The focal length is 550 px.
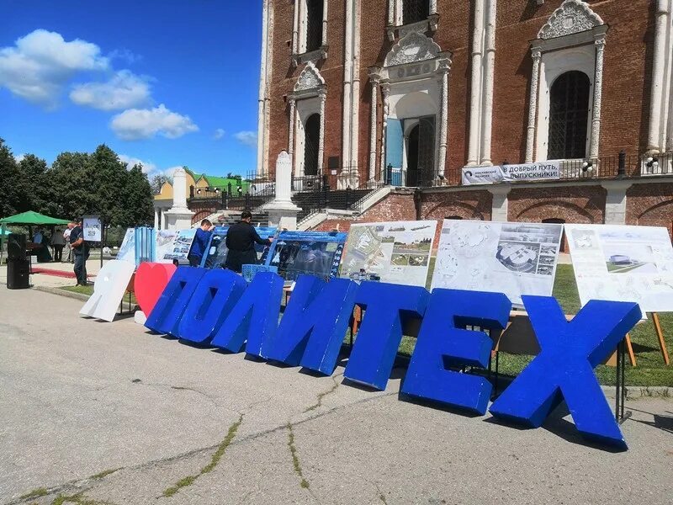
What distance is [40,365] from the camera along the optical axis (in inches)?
261

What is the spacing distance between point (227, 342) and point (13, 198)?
156ft

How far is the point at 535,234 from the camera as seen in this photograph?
6.39 metres

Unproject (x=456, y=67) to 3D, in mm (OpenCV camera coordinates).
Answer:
(5345, -8233, 24422)

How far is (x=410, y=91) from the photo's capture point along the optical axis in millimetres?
26266

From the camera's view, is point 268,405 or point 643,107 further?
point 643,107

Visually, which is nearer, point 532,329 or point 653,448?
point 653,448

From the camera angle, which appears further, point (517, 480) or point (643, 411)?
point (643, 411)

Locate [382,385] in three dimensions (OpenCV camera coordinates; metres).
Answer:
(0.49, 1.41, 5.82)

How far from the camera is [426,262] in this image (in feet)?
25.2

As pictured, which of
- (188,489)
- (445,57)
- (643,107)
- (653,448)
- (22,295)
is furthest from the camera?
(445,57)

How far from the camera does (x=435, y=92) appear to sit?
83.8 feet

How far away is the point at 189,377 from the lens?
246 inches

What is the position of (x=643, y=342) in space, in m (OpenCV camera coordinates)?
(4.51, 1.33, 8.05)

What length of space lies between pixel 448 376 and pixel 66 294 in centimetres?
1136

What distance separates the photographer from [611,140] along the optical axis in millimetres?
20359

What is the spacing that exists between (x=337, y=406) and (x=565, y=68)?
68.0 feet

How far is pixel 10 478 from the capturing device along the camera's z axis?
360cm

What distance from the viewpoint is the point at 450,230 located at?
7168 mm

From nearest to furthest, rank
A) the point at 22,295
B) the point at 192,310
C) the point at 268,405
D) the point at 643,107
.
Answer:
the point at 268,405 → the point at 192,310 → the point at 22,295 → the point at 643,107

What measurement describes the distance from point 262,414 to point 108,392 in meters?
1.74

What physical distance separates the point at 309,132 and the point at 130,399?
27.2 metres

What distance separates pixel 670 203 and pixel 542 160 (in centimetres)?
557
